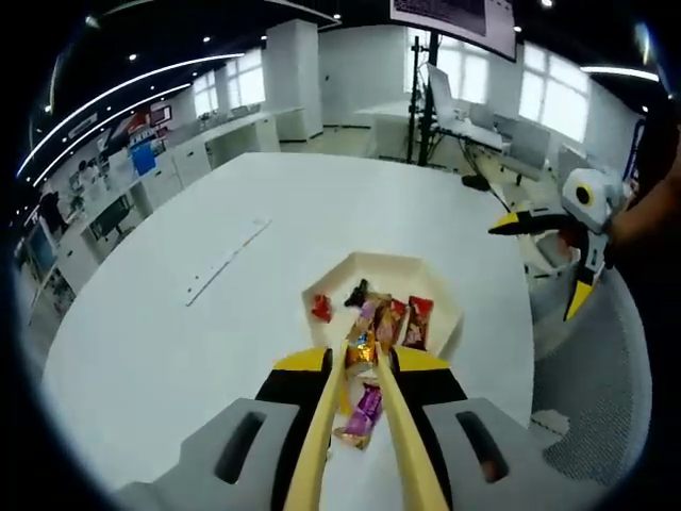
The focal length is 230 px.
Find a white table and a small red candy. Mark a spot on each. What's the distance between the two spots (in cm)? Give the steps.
White table: at (192, 319), depth ≈ 30.1 cm
Small red candy: at (319, 308), depth ≈ 30.3 cm
Offset in the image plane ≈ 24.0 cm
Depth offset = 30.3 - 30.1 = 0.2 cm
Straight-line distance = √(offset in the image plane² + depth offset²) = √(24.0² + 0.2²) = 24.0 cm
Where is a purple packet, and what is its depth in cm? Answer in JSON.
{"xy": [363, 413], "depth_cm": 20.0}
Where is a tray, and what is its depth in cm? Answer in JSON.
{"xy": [446, 309], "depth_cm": 30.0}
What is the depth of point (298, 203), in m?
0.562
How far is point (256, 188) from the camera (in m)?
0.648
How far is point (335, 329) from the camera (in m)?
0.298
